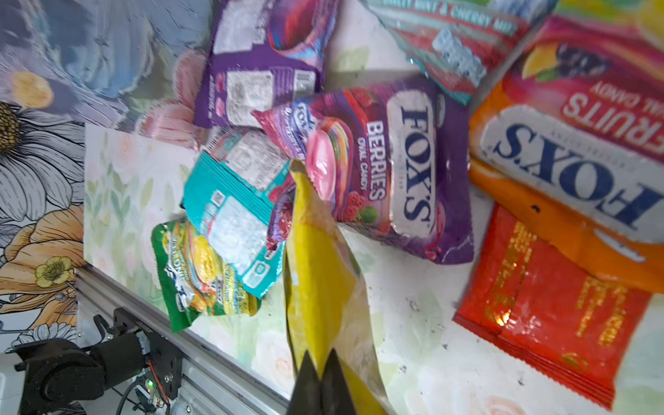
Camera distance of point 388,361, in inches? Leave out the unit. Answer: 9.2
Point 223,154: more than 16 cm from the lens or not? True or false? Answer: true
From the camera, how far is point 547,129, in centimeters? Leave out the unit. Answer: 15.7
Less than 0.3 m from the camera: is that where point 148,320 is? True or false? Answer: false
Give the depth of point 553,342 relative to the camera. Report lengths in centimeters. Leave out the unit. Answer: 16.6
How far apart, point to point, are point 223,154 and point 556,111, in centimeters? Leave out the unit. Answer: 26.4
